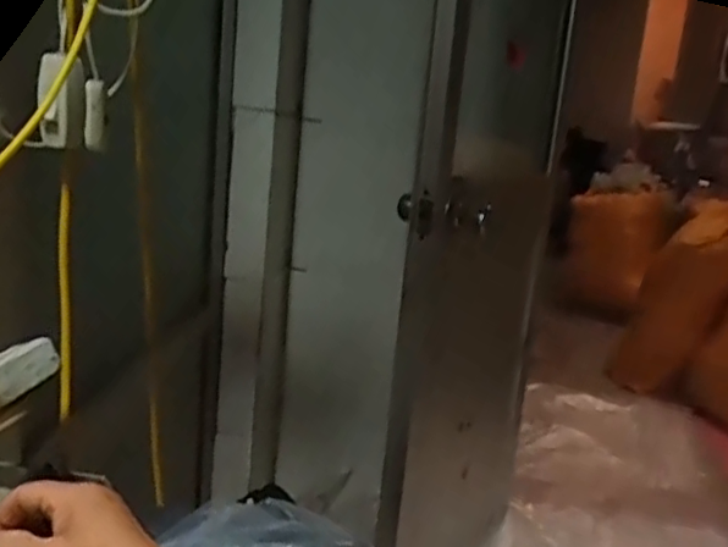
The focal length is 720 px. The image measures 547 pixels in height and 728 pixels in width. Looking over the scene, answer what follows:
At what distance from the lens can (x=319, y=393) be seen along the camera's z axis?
1.779 metres

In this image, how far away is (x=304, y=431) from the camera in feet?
5.806

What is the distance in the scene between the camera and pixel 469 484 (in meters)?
1.489

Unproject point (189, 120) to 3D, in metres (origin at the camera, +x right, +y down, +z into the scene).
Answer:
(-0.291, -0.256, 1.195)

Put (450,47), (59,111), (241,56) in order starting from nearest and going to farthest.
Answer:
(59,111)
(450,47)
(241,56)

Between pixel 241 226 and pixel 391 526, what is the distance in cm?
59.6

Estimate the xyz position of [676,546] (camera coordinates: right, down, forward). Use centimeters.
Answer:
(70.9, 62.0, 162.5)

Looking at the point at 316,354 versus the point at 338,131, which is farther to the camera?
the point at 316,354

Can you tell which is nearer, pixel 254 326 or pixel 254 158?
pixel 254 158

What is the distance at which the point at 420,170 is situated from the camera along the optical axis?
1064mm

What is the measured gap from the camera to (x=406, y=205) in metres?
1.139

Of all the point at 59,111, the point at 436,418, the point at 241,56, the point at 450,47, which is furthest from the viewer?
the point at 436,418

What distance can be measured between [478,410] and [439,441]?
9.9 centimetres

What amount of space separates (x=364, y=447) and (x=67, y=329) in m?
1.291

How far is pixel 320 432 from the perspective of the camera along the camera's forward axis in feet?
5.833

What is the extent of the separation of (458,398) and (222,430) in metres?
0.467

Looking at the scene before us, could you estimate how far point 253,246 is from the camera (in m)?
1.368

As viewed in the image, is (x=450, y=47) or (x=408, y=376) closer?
(x=450, y=47)

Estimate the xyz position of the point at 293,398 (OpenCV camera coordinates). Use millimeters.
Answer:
(-173, 308, 1760)

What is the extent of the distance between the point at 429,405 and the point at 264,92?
663 millimetres

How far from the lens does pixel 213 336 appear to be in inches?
53.56

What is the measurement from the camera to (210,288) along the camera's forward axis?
52.36 inches

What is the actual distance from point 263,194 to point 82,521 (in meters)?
0.969
